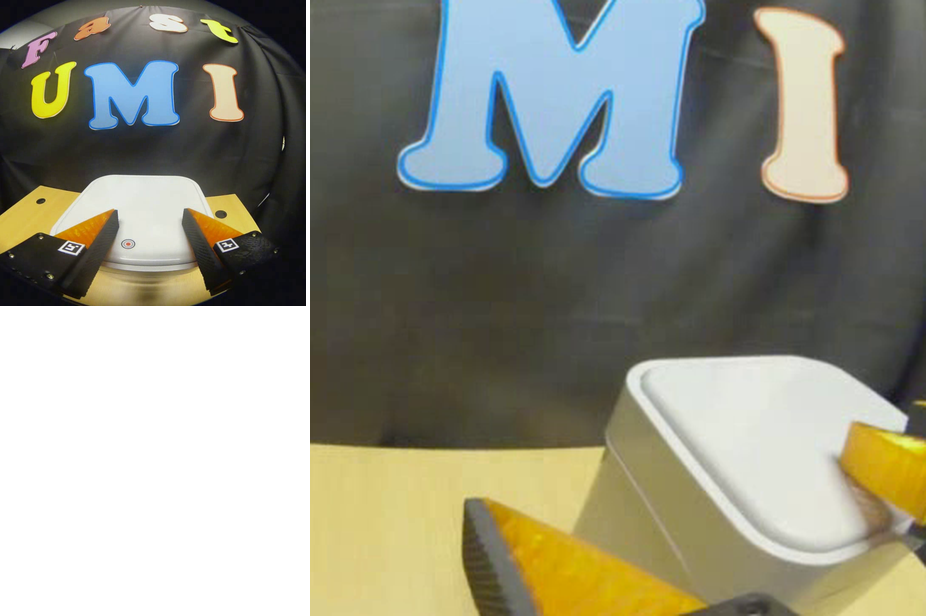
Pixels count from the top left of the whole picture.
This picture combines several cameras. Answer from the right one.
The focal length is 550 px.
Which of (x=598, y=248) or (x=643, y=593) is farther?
(x=598, y=248)

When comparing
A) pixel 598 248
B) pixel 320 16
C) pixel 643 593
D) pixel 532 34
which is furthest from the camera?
pixel 598 248

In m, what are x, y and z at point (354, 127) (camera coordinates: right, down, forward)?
(-0.254, -0.213, 0.475)

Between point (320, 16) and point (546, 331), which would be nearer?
point (320, 16)

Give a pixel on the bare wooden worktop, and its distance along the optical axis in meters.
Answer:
(320, 498), 0.527 meters

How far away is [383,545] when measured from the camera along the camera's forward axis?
49.5 centimetres

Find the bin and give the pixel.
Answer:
(676, 532)

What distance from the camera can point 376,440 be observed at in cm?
61.7

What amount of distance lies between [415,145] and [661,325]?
40.1cm

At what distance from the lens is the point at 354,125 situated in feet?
1.555

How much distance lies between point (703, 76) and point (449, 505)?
2.196ft

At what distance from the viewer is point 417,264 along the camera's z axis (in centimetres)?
55.3

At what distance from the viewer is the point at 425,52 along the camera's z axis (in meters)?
0.483

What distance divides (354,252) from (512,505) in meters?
0.398

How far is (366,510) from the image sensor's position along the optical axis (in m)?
0.539

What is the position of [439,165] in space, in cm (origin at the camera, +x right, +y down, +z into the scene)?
(-17.7, -16.9, 52.1)

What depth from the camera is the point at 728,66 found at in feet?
2.143

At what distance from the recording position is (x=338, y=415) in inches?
22.88

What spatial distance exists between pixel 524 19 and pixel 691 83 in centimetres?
22.9
